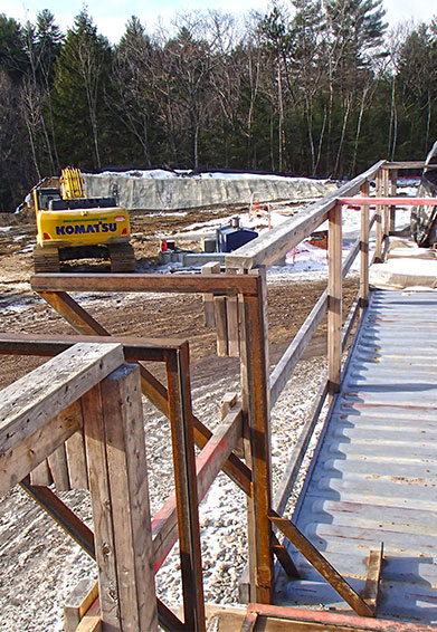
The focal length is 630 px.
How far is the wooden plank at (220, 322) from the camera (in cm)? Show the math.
Edge pixels: (219, 295), (222, 357)
True span ≈ 20.3 cm
Span in pixels = √((222 − 219)² + (357 − 295)²) = 62 px
Distance from the camera = focal length × true span / span in pixels = 630 × 20.3 / 62 = 206.3 cm
